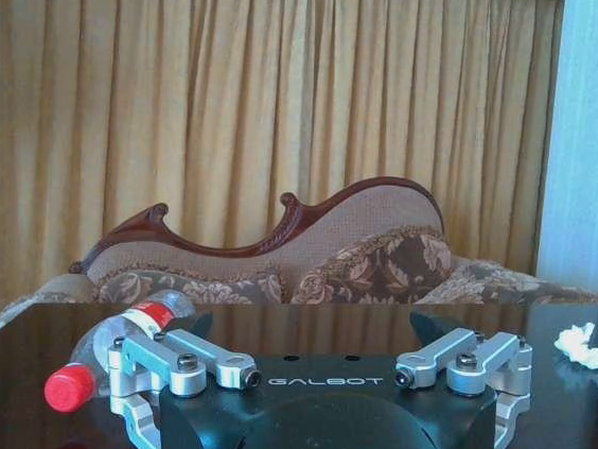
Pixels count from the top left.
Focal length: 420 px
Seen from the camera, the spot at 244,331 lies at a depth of 54.9 cm.
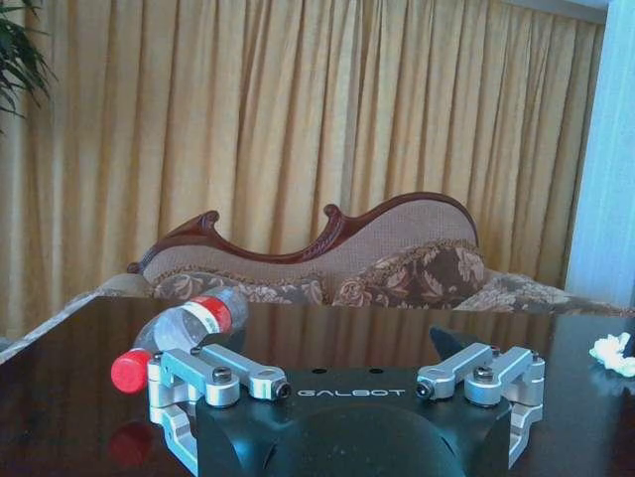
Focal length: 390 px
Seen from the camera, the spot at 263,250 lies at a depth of 235.0 cm.
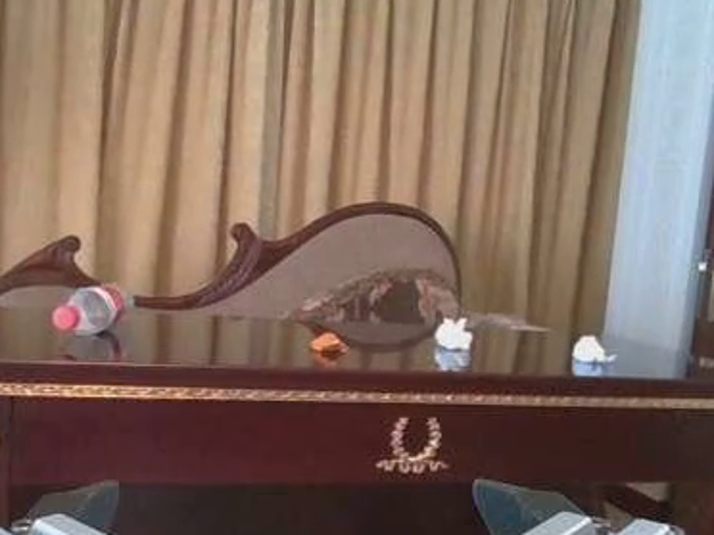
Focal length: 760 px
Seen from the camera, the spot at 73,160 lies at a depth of 279.0 cm.
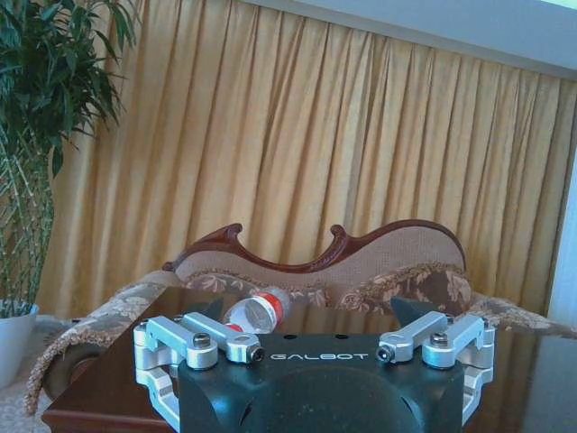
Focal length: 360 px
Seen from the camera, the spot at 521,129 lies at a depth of 271.1 cm.
